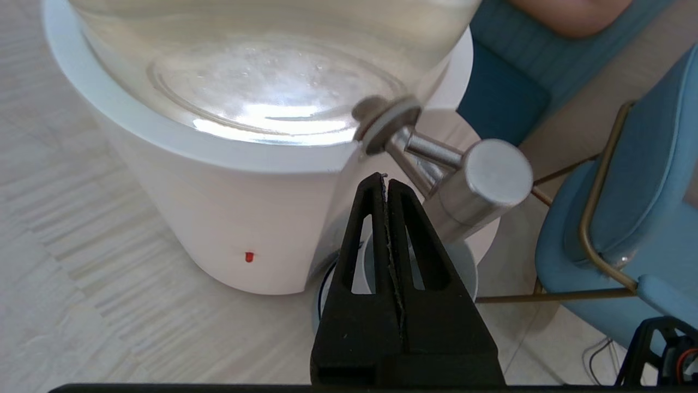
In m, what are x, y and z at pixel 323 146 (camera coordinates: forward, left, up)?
(0.151, 0.011, 0.024)

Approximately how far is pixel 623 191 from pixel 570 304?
30.0 cm

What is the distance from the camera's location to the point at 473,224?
14.0cm

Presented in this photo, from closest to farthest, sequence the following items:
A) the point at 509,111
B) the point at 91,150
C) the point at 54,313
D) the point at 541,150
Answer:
the point at 54,313
the point at 91,150
the point at 509,111
the point at 541,150

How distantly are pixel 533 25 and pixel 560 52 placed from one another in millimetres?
107

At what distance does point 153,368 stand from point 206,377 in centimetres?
4.6

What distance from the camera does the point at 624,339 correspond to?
2.587ft

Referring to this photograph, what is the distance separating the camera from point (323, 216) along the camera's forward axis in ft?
0.635

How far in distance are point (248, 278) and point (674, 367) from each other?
51.5cm

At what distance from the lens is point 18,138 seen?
387 mm

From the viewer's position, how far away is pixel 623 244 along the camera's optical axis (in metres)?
0.608

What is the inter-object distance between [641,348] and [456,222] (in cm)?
49.7

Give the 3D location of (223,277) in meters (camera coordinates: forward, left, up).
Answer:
(0.318, 0.112, -0.067)

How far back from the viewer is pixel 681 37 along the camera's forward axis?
0.834 metres

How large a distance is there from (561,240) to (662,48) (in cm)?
53.5

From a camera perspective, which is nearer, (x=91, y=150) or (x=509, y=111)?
(x=91, y=150)

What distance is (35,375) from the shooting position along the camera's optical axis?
0.967 feet

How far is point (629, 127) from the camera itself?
0.774 meters

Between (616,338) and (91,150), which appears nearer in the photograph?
(91,150)

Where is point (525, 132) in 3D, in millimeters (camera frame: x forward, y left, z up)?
(1010, -506, 200)

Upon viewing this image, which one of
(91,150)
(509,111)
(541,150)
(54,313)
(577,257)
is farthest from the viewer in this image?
(541,150)

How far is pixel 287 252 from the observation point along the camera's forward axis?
0.771ft

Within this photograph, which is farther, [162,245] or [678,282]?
[678,282]
